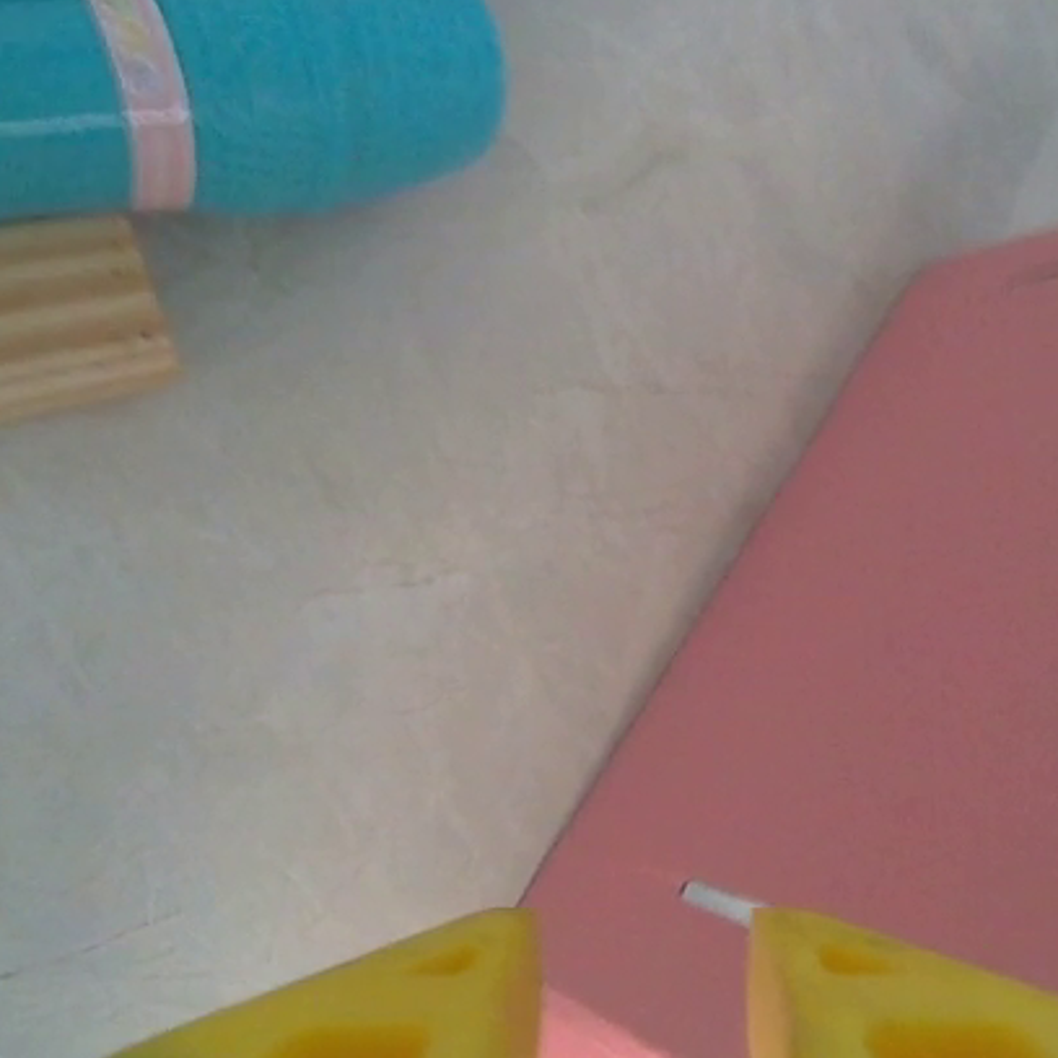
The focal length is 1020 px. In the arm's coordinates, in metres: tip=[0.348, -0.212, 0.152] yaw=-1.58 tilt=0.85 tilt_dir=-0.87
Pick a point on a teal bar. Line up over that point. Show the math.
Teal bar: at (133, 84)
Spot straight below the gripper: (186, 799)
Offset right in the image ≈ -0.023 m
Offset up in the image ≈ 0.113 m
Image right, in the arm's axes = (cos(yaw), sin(yaw)) = (cos(-1.58), sin(-1.58)) = (-0.009, -1.000)
Image up, in the arm's axes = (-sin(yaw), cos(yaw)) = (1.000, -0.009)
Move = offset right * image right + offset up * image up = -0.023 * (-0.009, -1.000) + 0.113 * (1.000, -0.009) = (0.113, 0.022) m
Goal = tip + move = (0.348, -0.212) + (0.113, 0.022) = (0.461, -0.190) m
Length of the move = sqrt(0.113^2 + 0.022^2) = 0.115 m
Lined up before moving (within 0.02 m)? 0.115 >= 0.02, so no
